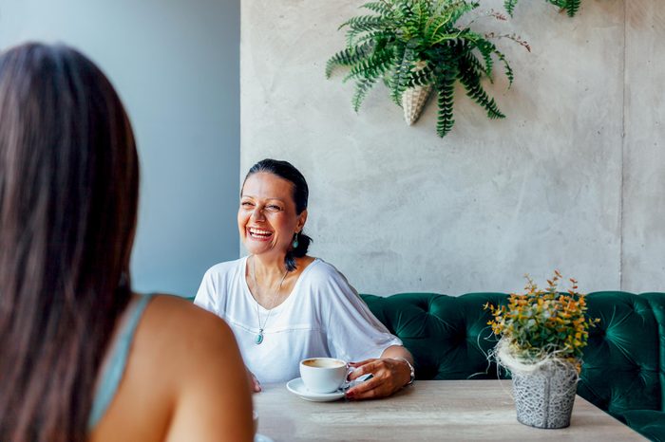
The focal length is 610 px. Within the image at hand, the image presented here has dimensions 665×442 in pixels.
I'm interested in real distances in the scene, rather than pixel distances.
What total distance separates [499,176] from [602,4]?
2.88ft

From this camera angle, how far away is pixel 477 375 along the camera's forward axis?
2232 mm

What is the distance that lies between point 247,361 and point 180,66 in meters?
1.43

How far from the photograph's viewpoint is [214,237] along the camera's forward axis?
9.07ft

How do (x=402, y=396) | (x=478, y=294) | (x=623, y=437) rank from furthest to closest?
1. (x=478, y=294)
2. (x=402, y=396)
3. (x=623, y=437)

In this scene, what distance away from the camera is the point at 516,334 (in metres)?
1.30

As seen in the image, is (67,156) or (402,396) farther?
(402,396)

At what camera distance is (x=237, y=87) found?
9.09ft

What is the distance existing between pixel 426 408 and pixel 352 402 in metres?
0.17

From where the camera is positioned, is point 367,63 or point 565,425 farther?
point 367,63

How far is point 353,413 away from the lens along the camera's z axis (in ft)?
4.46

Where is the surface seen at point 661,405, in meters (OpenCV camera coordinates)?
(1.21, 0.68, 2.25)

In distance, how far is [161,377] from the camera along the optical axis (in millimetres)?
600

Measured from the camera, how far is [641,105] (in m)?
2.69

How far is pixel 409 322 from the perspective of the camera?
225 centimetres

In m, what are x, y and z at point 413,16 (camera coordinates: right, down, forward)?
(0.32, -0.80, 2.40)

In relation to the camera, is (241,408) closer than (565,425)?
Yes

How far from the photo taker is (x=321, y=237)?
103 inches

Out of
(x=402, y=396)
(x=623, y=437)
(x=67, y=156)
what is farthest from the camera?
(x=402, y=396)

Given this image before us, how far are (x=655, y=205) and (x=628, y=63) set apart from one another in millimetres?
635

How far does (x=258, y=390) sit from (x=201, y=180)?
4.66 feet

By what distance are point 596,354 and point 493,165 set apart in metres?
0.88

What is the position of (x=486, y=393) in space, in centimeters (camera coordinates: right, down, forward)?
(39, 43, 153)
